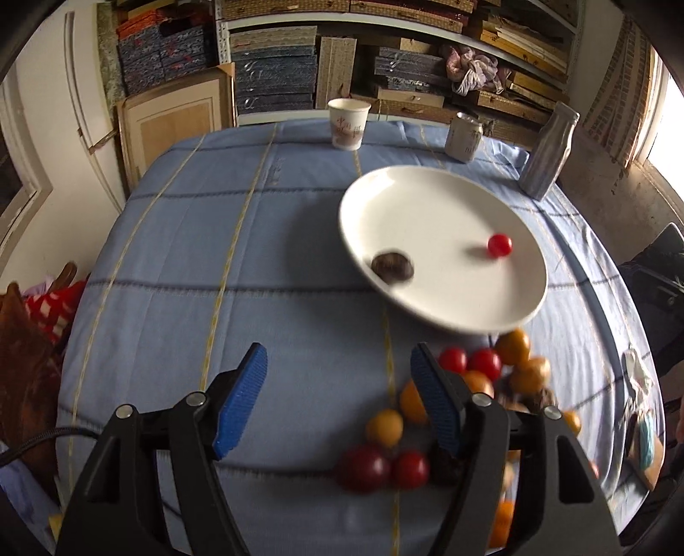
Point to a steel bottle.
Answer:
(549, 152)

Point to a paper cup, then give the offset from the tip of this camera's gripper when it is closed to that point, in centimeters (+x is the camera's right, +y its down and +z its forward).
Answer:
[349, 124], offset (1.8, -29.5, 25.0)

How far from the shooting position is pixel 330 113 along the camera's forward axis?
14.75 inches

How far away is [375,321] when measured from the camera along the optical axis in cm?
23.4

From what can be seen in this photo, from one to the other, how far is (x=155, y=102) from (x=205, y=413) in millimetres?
1396

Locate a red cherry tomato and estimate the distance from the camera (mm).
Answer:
(499, 245), 265 mm

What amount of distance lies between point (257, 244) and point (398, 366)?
0.193 metres

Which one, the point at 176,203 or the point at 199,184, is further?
the point at 199,184

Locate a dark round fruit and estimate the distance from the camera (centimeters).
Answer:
(392, 265), 22.8 centimeters

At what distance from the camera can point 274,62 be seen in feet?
2.809

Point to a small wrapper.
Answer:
[639,385]

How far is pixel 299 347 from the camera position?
21.7 cm

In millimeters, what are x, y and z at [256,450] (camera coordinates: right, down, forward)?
(-62, 128, 164)

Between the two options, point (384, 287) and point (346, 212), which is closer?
point (384, 287)

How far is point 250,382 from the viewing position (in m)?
0.093

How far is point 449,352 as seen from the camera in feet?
0.639

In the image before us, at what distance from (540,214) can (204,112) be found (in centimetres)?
127.6

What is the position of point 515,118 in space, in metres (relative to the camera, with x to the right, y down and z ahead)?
(0.980, -0.902, 0.993)

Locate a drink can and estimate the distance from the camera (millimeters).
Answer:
[464,137], 393 millimeters

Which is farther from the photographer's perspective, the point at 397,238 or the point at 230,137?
the point at 230,137

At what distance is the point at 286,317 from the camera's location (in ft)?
0.761

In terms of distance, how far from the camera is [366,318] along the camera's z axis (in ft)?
0.774

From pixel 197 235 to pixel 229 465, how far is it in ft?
0.828
